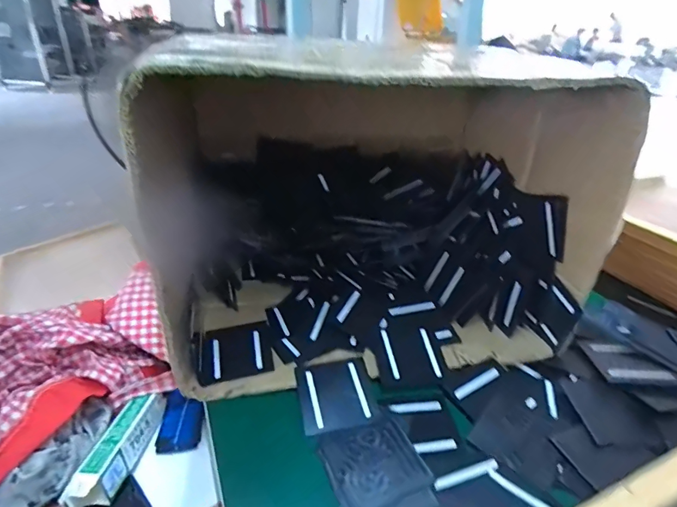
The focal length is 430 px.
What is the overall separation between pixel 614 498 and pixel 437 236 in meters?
0.422

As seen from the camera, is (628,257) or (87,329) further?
(628,257)

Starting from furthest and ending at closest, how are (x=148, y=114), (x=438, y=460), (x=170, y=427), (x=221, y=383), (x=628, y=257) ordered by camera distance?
(x=628, y=257) > (x=170, y=427) > (x=221, y=383) > (x=438, y=460) > (x=148, y=114)

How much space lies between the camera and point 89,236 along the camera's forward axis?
1132mm

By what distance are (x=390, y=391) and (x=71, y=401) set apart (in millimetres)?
357

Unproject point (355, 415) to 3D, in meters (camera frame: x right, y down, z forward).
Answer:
(0.018, 0.164, 0.433)

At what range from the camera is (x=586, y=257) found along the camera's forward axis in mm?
468

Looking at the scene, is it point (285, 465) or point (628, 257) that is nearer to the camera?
point (285, 465)

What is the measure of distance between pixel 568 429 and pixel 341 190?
18.21 inches

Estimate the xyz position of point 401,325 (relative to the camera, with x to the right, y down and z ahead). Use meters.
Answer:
(0.078, 0.089, 0.530)

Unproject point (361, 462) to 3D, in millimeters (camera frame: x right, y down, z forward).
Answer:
(21, 191, 389)

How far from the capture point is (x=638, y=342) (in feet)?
1.739

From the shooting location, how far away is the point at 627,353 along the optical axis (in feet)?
1.626

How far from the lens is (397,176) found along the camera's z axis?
69.2 centimetres

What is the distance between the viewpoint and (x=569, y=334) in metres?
0.499

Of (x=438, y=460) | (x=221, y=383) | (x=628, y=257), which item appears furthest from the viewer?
(x=628, y=257)

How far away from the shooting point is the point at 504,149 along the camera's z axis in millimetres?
614

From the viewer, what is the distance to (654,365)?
47.8cm

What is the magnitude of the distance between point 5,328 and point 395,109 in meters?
0.644

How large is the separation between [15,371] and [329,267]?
0.420 m

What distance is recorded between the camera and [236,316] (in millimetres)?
567

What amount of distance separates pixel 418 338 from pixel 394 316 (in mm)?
43

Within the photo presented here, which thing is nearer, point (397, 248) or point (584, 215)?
point (584, 215)
